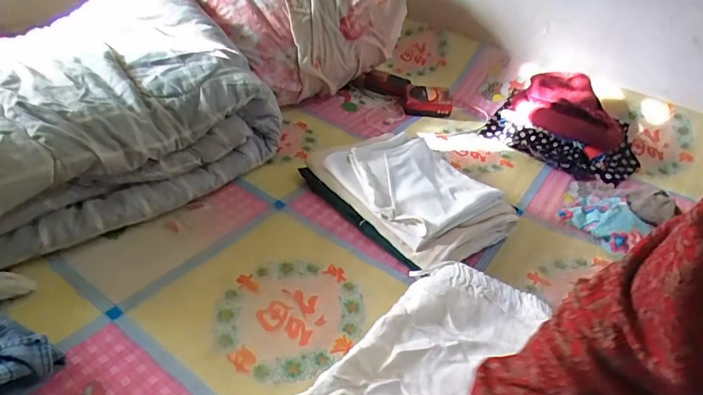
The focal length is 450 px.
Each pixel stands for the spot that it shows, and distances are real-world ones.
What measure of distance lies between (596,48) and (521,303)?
869 mm

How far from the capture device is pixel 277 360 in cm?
55.4

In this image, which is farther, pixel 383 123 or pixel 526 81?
pixel 526 81

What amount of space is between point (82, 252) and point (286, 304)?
30.9 centimetres

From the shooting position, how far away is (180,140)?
0.736 meters

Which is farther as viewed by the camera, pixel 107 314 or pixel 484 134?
pixel 484 134

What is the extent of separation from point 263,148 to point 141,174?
23.3 centimetres

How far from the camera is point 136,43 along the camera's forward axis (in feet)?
2.757

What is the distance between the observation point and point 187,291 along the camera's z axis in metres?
0.629

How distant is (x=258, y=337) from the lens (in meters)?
0.579

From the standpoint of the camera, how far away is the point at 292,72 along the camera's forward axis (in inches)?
39.88

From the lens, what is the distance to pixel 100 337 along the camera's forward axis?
0.553 metres

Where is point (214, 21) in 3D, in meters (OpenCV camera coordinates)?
(-0.281, -0.362, 0.932)

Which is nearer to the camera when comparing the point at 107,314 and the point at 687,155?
the point at 107,314

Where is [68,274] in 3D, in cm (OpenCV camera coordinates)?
(-39.4, 10.7, 63.2)

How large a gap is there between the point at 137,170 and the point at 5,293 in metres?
0.233

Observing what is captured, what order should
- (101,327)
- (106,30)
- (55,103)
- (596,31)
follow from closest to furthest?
(101,327), (55,103), (106,30), (596,31)

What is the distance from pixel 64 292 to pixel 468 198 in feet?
2.030

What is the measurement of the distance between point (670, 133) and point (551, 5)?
0.435 meters

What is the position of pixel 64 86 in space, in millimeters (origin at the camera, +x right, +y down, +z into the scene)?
(-441, -170, 699)

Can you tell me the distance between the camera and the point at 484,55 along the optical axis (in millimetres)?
1264

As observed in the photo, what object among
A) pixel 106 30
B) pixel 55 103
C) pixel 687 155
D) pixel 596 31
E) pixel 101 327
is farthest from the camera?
pixel 596 31

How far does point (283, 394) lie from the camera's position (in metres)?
0.529
